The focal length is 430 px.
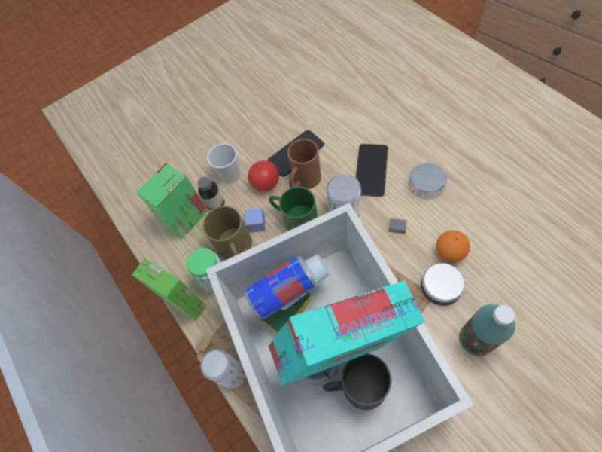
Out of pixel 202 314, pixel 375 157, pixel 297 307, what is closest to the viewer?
pixel 297 307

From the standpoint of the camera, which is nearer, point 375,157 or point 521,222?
point 521,222

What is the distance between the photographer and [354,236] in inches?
33.35

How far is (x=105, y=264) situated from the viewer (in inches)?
69.65

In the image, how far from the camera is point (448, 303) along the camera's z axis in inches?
34.18

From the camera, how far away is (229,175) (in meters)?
1.052

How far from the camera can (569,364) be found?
2.672ft

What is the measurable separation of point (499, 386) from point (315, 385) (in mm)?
347

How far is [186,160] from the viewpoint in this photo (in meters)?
1.138

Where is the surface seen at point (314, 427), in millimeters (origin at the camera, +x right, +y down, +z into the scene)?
(26, 380, 808)

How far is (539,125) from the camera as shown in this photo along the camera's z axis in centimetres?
106.8

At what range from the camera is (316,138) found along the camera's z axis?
1114mm

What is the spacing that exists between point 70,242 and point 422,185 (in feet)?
4.076

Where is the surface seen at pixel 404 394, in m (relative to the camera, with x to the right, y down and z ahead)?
(0.197, 0.321, 0.818)

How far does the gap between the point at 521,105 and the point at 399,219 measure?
1.542 feet

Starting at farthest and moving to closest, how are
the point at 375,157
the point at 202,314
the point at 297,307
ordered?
the point at 375,157, the point at 202,314, the point at 297,307

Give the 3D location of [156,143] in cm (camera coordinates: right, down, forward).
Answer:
(-39.7, -22.6, 117.6)

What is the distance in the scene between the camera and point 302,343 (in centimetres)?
56.2

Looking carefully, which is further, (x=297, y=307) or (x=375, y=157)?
(x=375, y=157)

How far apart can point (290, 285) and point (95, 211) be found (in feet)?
4.767

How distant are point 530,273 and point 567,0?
1.067 meters

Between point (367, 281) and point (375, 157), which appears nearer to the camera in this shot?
point (367, 281)

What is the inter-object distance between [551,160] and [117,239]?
1604 millimetres
